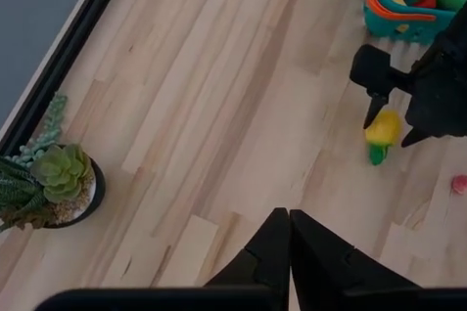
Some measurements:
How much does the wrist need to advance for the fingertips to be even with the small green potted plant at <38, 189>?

About 23.2 centimetres.

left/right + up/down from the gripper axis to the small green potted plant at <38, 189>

Left 26.3 centimetres; down 8.6 centimetres.

